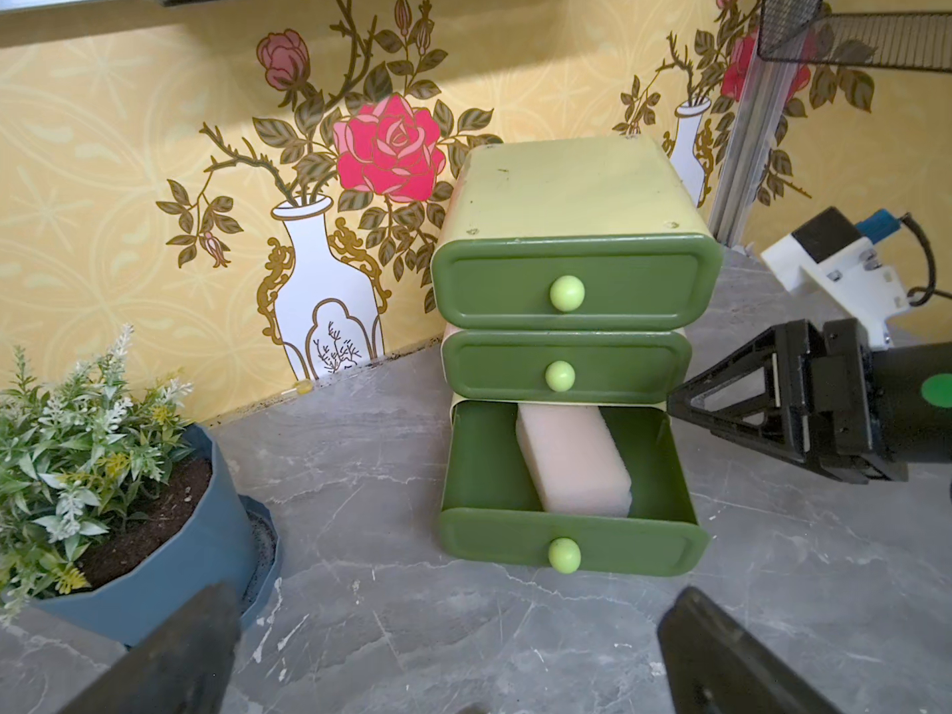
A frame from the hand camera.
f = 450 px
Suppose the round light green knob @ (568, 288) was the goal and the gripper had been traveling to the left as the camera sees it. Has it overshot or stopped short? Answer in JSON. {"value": "overshot"}
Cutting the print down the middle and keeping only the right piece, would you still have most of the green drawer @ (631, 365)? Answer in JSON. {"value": "yes"}
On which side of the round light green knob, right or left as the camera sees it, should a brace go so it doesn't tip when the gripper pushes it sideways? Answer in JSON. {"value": "right"}
